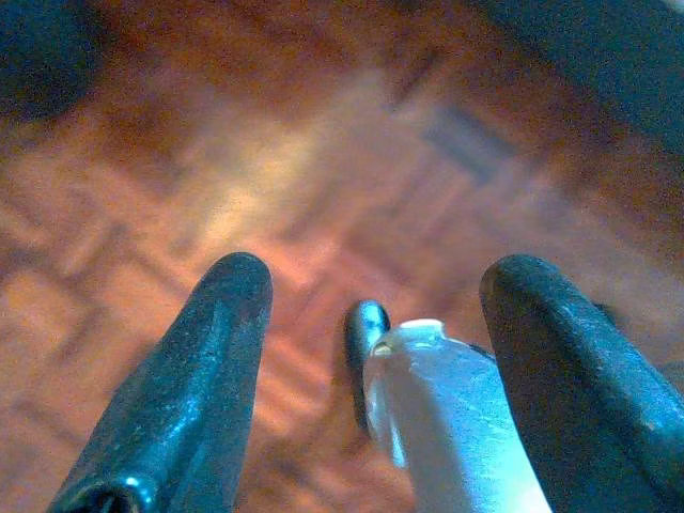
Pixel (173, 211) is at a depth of 712 mm.
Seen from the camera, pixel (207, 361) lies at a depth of 62 mm.
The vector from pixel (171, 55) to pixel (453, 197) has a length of 605 mm.
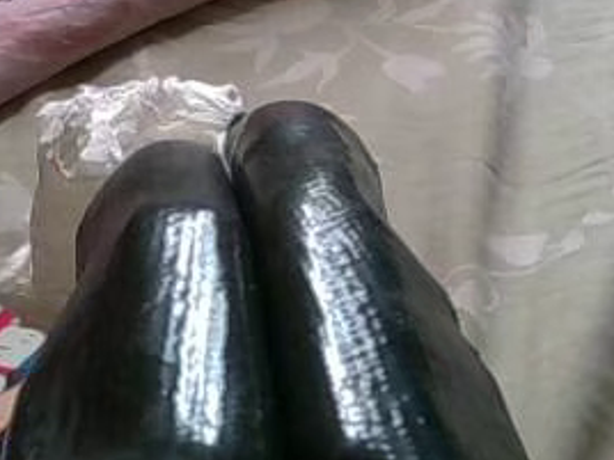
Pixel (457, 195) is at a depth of 386 mm.
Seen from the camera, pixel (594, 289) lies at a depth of 345 mm.
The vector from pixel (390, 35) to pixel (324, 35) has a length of 34 mm.
